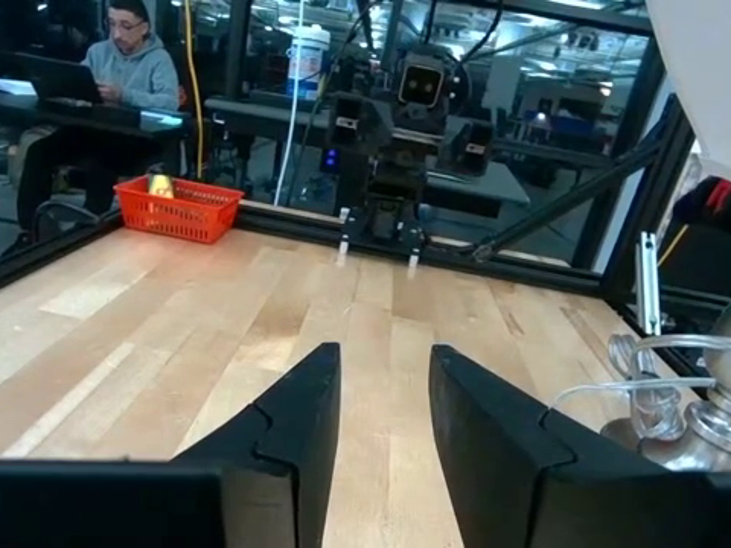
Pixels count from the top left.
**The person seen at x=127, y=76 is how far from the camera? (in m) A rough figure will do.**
2.58 m

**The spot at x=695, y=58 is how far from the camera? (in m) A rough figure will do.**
0.30 m

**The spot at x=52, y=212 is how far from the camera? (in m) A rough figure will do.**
0.60 m

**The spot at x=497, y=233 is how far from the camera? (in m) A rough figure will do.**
0.78 m

